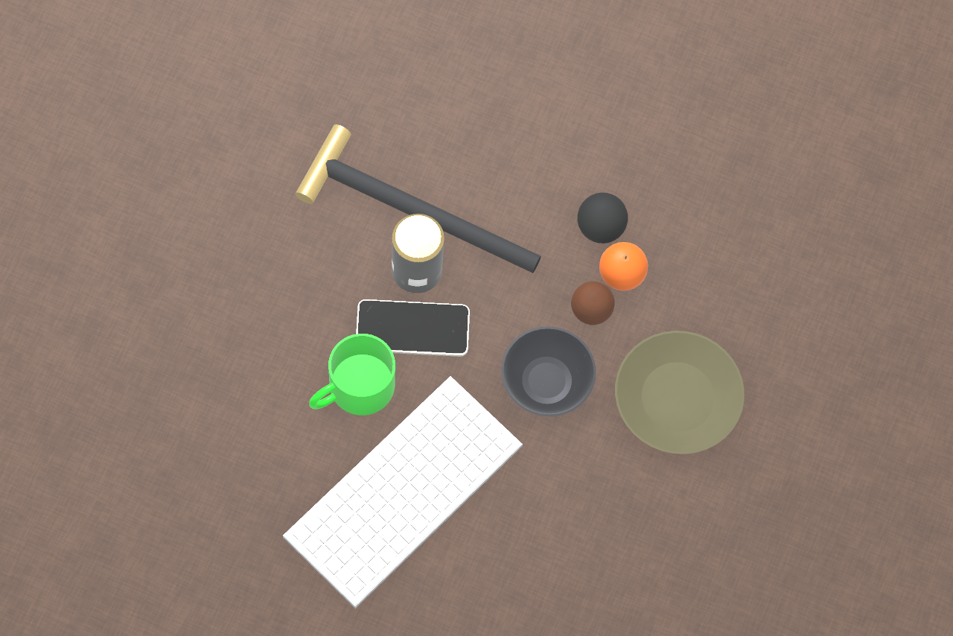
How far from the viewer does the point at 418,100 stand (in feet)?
11.625

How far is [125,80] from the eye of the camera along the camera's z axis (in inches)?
139.30

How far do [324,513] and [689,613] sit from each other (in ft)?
1.564

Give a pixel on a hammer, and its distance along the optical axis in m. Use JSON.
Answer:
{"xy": [403, 201], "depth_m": 3.466}

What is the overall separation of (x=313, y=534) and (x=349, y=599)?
3.79 inches

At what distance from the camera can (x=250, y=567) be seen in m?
3.315

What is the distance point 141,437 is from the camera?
3.368m

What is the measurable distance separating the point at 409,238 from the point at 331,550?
40.6 centimetres

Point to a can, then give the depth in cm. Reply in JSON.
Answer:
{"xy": [417, 253], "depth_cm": 333.7}

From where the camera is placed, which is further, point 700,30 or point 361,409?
point 700,30

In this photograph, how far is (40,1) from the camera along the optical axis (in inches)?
140.68

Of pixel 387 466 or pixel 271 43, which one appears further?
pixel 271 43

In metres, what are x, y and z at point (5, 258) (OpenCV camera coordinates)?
(-0.616, -0.077, 3.445)

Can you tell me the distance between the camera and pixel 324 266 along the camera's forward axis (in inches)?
136.11

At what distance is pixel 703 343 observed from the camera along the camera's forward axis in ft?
11.211

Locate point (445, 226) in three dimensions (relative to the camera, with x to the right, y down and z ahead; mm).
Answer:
(-41, -121, 3459)

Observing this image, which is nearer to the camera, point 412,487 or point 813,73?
point 412,487

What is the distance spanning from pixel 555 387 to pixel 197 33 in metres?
0.694

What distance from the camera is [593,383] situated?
11.063 feet
